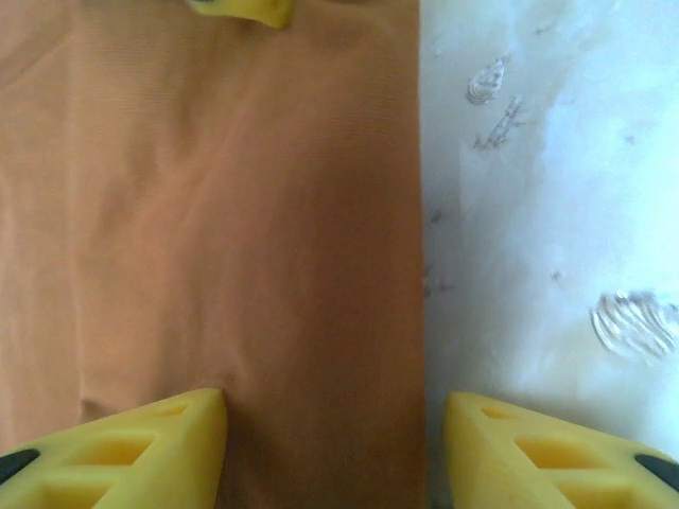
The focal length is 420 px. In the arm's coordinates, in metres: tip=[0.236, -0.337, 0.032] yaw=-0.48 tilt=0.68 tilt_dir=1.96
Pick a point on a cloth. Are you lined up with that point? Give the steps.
Cloth: at (210, 223)
Where the gripper would land, going straight down: (343, 405)
Gap right in the image ≈ -0.039 m
Gap up in the image ≈ 0.043 m
Image right, in the arm's axes = (cos(yaw), sin(yaw)) = (cos(-0.48), sin(-0.48)) = (0.887, -0.462)
Image up, in the arm's axes = (-sin(yaw), cos(yaw)) = (0.462, 0.887)
Move = gap right × image right + gap up × image up = -0.039 × (0.887, -0.462) + 0.043 × (0.462, 0.887) = (-0.015, 0.056) m
New position = tip + move = (0.236, -0.337) + (-0.015, 0.056) = (0.221, -0.281) m
Length of the move = √((-0.015)² + 0.056²) = 0.058 m
Lined up (within 0.02 m)? 0.058 ≥ 0.02, so no
